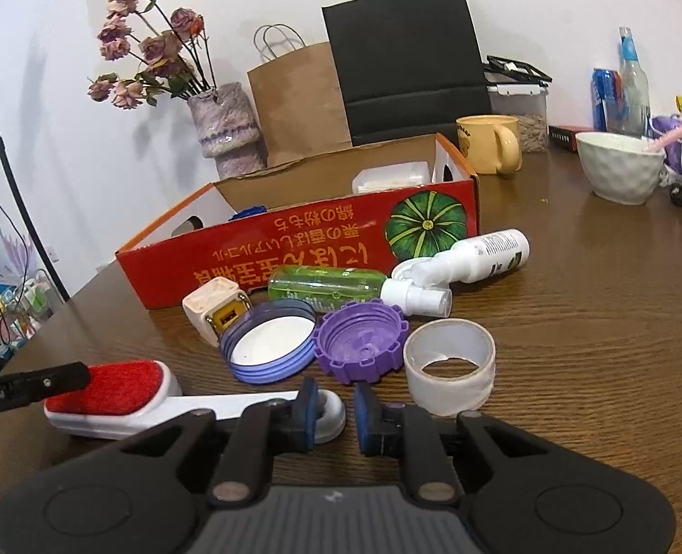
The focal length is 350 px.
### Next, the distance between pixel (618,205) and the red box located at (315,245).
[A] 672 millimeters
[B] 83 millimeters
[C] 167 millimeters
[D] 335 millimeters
D

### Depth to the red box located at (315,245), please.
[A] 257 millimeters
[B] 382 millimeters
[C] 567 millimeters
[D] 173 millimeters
A

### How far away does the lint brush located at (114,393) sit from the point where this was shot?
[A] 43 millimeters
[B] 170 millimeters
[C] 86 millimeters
B

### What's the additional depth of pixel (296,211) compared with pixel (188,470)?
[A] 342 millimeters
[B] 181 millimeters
B

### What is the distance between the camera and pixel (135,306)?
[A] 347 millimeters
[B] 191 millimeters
A

